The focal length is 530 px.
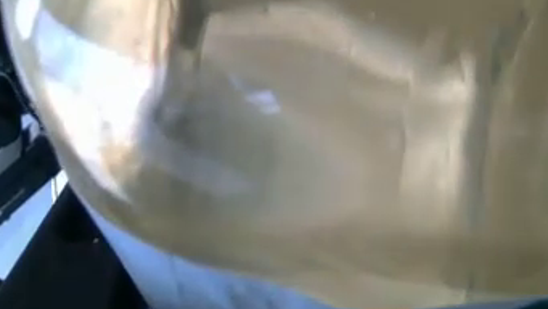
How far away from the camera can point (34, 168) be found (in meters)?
0.63

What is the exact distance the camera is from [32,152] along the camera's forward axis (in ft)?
2.05

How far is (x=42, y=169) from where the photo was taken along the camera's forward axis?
0.64m

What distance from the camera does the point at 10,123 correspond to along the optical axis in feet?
1.96
